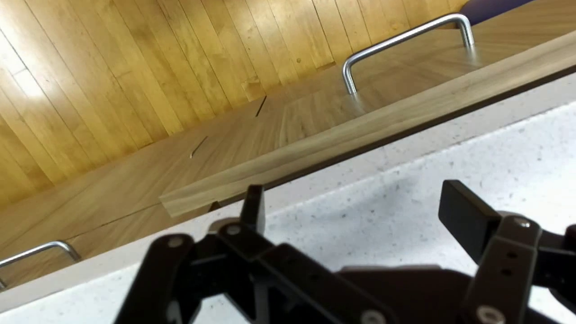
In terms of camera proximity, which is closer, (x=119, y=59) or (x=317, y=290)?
(x=317, y=290)

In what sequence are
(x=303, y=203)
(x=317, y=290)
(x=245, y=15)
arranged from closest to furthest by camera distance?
(x=317, y=290), (x=303, y=203), (x=245, y=15)

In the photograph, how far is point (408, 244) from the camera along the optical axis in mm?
203

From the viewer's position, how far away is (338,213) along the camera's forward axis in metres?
0.196

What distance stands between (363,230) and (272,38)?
0.954m

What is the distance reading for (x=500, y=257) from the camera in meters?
0.092

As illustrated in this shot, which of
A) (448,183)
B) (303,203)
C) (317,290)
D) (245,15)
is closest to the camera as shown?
(317,290)

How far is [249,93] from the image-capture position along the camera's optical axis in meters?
1.108

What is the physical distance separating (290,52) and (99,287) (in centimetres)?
96.4

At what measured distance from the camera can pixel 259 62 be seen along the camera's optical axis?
107.1cm

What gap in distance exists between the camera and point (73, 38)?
1.046 m

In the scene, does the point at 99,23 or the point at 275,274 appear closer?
the point at 275,274

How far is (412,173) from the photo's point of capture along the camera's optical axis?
18.6 centimetres

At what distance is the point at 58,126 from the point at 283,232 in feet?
4.106

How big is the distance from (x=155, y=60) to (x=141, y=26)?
107 millimetres

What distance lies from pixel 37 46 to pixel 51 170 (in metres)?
0.434

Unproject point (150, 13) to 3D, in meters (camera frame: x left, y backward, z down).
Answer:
(0.431, -1.015, -0.458)

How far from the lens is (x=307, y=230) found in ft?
0.656

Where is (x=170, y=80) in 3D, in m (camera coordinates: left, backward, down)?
(0.396, -1.091, -0.269)

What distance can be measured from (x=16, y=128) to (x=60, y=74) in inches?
10.62

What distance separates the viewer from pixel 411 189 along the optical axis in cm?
19.0

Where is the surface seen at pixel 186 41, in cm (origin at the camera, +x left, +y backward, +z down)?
(32.8, -104.5, -38.3)

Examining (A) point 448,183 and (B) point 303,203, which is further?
(B) point 303,203
